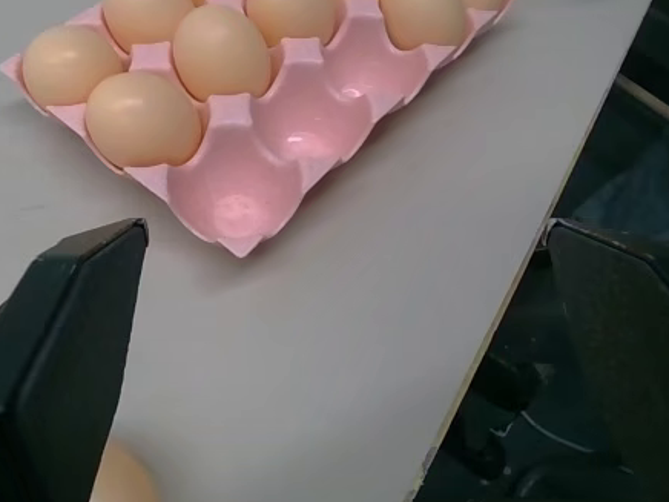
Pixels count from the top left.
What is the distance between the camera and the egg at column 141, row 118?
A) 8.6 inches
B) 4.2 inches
A) 8.6 inches
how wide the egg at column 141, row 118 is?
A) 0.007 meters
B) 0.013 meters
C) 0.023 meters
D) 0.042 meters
D) 0.042 meters
